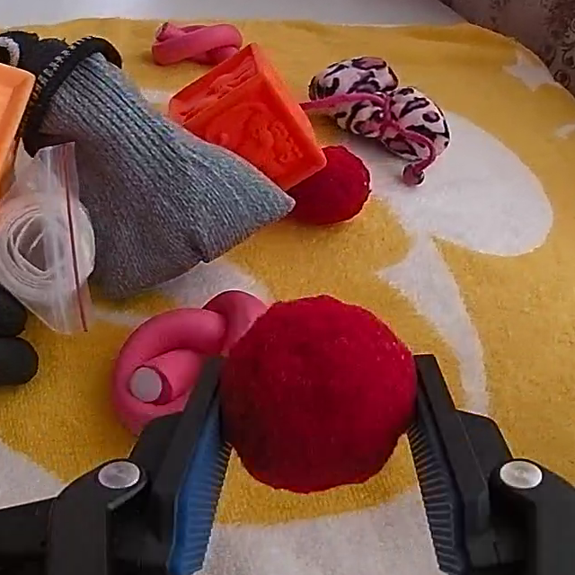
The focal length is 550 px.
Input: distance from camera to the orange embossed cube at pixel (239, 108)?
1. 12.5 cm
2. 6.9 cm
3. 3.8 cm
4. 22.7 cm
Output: 4
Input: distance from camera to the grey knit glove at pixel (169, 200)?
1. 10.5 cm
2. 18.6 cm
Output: 2
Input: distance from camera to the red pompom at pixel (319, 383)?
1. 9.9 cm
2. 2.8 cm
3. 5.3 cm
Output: 1
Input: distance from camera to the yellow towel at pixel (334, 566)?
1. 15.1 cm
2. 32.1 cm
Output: 1
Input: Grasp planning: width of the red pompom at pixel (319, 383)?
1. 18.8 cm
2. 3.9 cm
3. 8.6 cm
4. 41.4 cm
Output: 2
